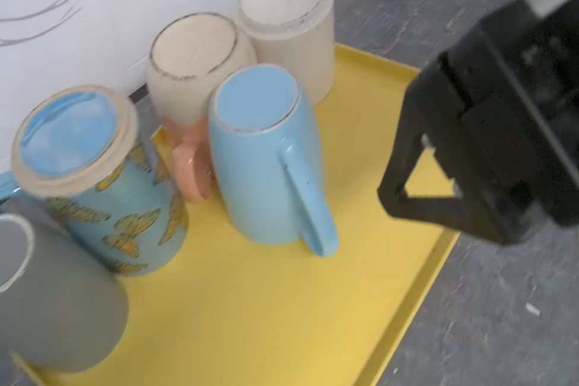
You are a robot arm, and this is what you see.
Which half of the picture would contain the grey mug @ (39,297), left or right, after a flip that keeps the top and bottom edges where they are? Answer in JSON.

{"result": "right"}

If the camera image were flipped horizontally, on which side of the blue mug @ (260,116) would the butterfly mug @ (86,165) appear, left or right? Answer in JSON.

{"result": "right"}

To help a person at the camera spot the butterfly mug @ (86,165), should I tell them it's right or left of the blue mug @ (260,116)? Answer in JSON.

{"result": "left"}

